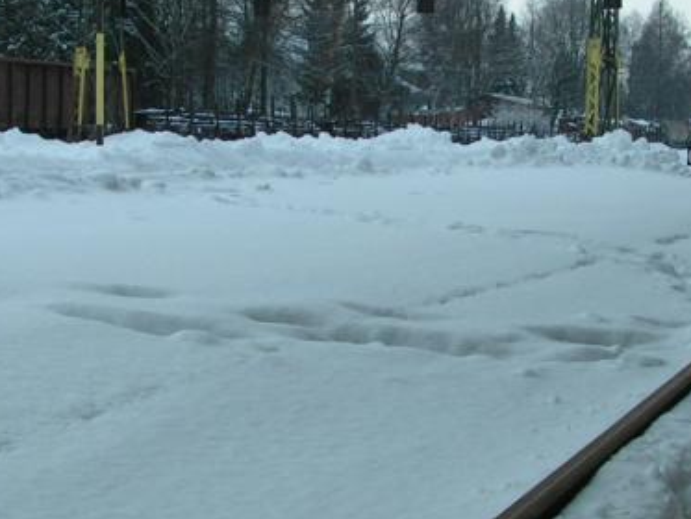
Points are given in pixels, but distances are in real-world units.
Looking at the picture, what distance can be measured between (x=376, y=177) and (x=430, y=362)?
1374 centimetres

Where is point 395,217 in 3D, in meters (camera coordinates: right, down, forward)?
(0.52, -0.43, 12.54)

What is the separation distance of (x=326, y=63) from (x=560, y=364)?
6577 centimetres

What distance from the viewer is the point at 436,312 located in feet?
23.8

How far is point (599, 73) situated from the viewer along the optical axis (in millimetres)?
37503

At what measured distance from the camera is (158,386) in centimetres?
497

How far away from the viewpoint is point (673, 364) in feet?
20.6

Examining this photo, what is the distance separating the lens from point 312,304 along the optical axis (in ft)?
22.6

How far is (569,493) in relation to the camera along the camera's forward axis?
3882 millimetres

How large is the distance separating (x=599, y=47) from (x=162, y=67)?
28.6 m

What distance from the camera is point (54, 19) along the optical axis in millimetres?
65418

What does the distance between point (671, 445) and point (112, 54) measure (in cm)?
4755

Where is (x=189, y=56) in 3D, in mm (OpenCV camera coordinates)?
(-7818, -10206, 61267)

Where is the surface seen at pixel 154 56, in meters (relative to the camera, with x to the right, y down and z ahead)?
(-9.27, -9.87, 59.28)

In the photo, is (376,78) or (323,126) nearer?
(323,126)

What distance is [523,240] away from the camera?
11379 millimetres

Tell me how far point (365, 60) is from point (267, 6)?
3534 cm

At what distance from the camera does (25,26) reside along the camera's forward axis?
66.1m

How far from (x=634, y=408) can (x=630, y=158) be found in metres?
23.3
